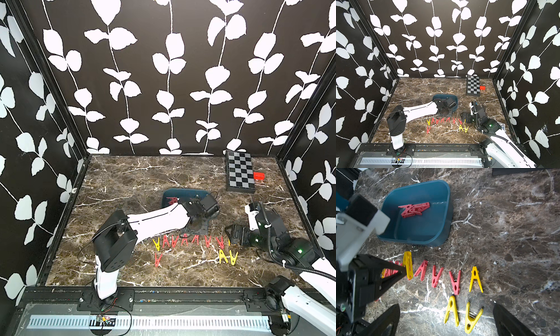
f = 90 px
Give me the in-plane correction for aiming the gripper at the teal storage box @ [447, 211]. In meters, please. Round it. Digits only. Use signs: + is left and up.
[0.00, 0.07]

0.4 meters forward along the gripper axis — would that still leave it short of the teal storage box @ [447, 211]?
no

